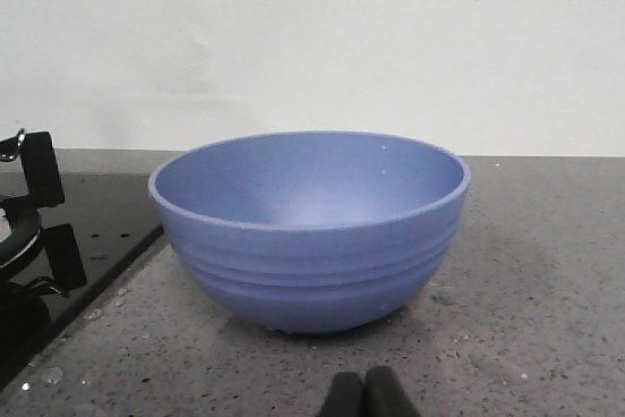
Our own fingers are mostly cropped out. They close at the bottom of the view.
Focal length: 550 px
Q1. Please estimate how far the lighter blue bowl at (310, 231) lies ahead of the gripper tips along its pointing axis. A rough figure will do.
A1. 9 centimeters

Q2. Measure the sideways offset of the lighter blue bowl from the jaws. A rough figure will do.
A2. left by 2 centimeters

